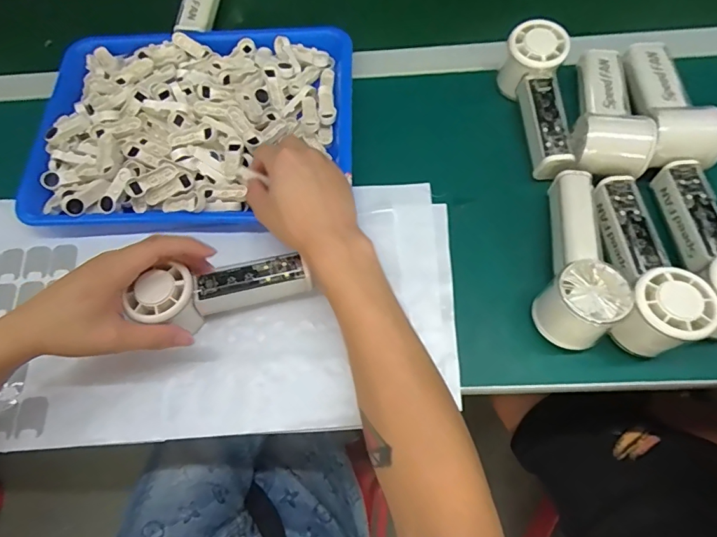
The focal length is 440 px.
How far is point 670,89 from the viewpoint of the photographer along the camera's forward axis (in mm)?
447

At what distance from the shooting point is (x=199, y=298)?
1.205 ft

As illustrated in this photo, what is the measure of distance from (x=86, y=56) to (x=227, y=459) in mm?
493

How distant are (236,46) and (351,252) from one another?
1.061ft

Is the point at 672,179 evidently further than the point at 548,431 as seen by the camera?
No

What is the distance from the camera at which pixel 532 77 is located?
1.479ft

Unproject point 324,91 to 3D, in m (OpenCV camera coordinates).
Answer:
(-0.038, -0.196, 0.490)

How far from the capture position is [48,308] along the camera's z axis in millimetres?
312

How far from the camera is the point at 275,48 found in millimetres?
498

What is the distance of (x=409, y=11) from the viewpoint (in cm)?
76.5

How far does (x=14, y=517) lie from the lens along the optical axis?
1036 mm

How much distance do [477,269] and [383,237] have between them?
92 mm

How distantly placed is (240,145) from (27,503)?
3.845 feet

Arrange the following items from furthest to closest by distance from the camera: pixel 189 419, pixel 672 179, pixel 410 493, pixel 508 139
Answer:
pixel 508 139
pixel 672 179
pixel 189 419
pixel 410 493

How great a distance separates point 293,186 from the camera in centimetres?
34.3

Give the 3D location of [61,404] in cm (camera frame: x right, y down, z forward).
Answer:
(-26.2, 12.0, 37.6)

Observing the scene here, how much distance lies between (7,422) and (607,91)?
25.02 inches

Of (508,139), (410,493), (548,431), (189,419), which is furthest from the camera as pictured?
(548,431)

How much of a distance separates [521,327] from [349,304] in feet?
0.572

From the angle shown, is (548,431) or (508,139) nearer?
(508,139)

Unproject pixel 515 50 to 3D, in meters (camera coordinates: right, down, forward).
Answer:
(0.153, -0.214, 0.445)

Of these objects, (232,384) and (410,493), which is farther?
(232,384)

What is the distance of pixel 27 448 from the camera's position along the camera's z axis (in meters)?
0.362
